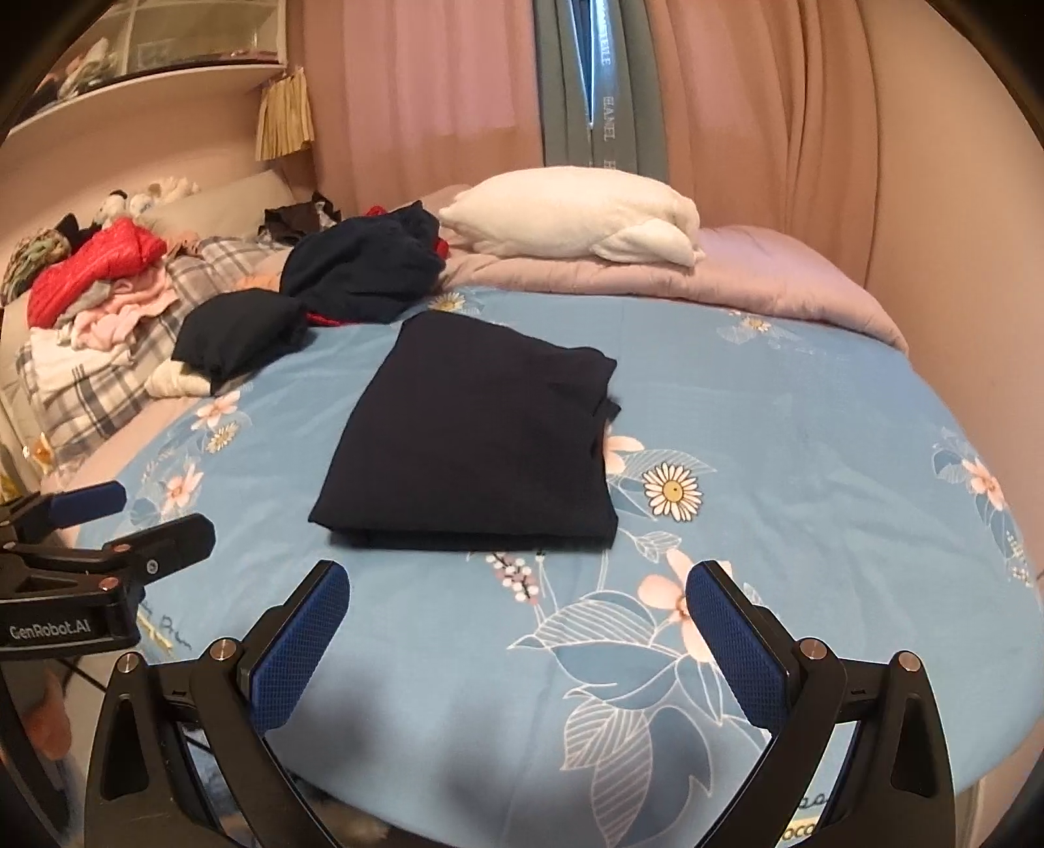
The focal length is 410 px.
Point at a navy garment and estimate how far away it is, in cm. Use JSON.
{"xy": [477, 444], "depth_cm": 29.6}
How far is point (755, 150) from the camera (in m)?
0.796
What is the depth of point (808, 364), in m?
0.439
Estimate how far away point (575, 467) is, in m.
0.284
